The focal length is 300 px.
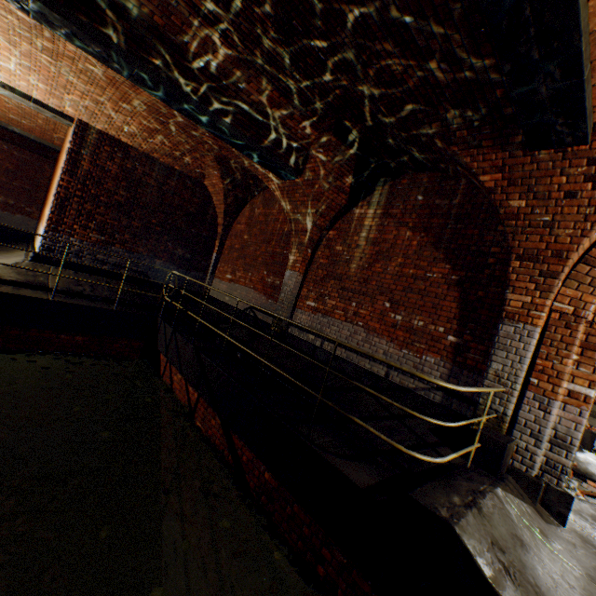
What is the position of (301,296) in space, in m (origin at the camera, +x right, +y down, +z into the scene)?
(0.08, -0.04, 7.68)

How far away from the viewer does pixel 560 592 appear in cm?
251

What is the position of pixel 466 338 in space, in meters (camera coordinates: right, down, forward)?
(2.70, 0.65, 4.79)

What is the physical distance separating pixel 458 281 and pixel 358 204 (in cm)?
300

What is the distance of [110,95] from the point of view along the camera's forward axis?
22.2 feet

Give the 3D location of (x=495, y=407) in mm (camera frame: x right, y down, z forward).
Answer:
(2773, 1533, 4176)

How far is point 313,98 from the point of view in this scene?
4.73 m

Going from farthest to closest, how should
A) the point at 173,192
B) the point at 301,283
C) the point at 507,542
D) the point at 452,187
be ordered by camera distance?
the point at 173,192 > the point at 301,283 > the point at 452,187 > the point at 507,542

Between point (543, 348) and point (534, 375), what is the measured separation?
0.38 meters

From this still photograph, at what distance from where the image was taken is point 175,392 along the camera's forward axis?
6.60m

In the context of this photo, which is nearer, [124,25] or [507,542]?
[507,542]

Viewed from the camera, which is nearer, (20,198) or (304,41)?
(304,41)

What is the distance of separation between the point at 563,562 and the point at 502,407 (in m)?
1.64

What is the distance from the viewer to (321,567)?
10.8 feet

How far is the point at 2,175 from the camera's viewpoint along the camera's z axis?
14.1 m

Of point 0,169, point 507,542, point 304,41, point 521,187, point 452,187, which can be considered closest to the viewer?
point 507,542

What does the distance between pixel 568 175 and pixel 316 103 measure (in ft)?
11.9

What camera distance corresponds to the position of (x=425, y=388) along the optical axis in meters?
5.07

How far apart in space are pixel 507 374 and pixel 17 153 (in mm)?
20829

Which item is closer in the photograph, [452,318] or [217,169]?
[452,318]

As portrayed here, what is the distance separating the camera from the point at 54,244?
816cm

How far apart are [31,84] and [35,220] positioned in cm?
1094

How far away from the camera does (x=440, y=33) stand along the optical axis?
289cm
